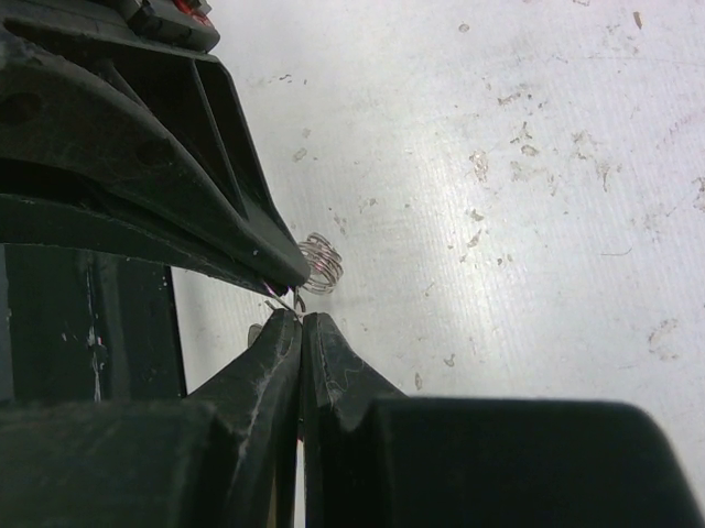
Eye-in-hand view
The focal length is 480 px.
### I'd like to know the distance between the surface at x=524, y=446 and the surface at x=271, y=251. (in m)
approx 0.120 meters

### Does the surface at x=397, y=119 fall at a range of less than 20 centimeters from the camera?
No

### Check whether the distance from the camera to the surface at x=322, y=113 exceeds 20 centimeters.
Yes

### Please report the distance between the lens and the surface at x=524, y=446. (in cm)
About 3.3 centimeters.

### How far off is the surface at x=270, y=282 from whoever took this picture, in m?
Somewhere near 0.159 meters.

